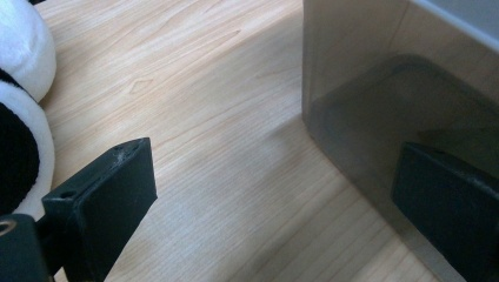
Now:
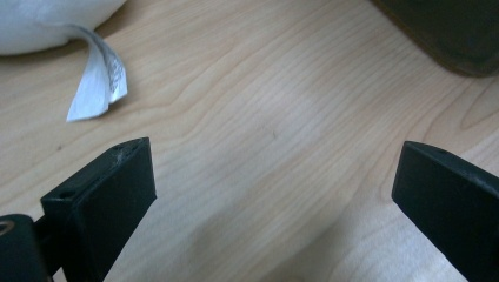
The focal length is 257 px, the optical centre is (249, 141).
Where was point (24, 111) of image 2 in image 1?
out of view
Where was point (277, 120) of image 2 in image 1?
out of view
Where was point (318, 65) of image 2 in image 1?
out of view
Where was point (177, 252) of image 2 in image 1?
out of view
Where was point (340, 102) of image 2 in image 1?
out of view
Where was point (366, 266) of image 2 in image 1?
out of view
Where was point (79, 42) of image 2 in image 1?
out of view
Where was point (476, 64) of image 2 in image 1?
out of view
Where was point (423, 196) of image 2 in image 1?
on the gripper
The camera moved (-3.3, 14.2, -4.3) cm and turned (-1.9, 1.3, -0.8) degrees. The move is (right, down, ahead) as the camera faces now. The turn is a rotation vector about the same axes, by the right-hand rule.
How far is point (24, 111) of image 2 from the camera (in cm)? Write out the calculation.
Same point in image 1: out of view, so can't triangulate
Estimated depth ≈ 15.9 cm
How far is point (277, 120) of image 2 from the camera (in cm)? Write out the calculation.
Same point in image 1: out of view, so can't triangulate
Estimated depth ≈ 14.8 cm
